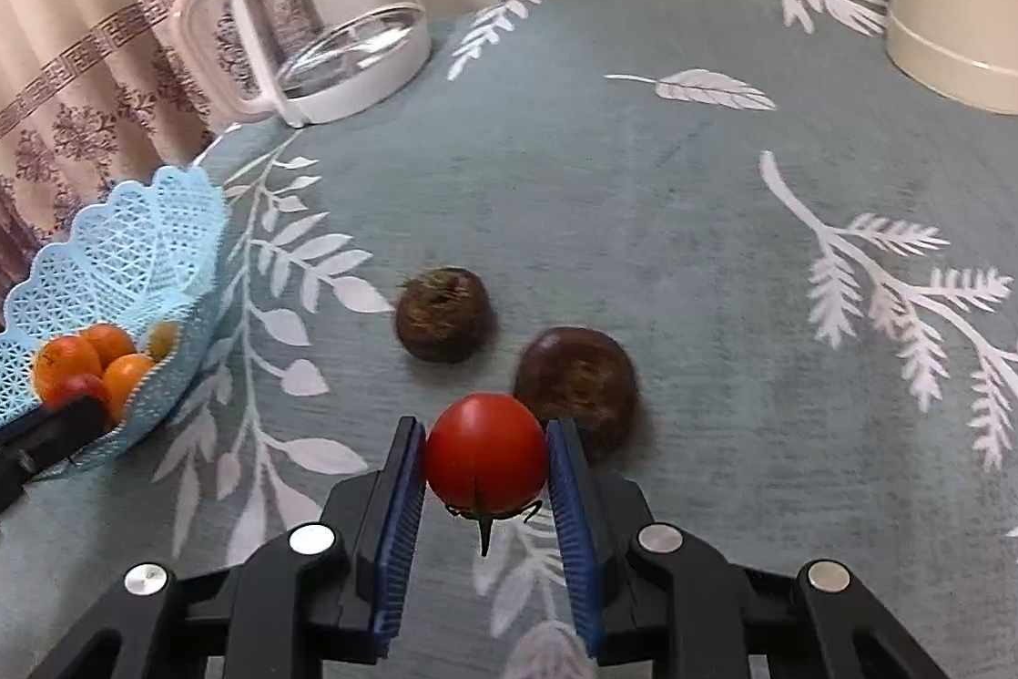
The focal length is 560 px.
Mirror this picture across its vertical midline: is the light blue lattice basket near (138, 258) now left or right of centre? right
Is the strip of image to the left of the light blue lattice basket near (138, 258) wider than the strip to its right? no
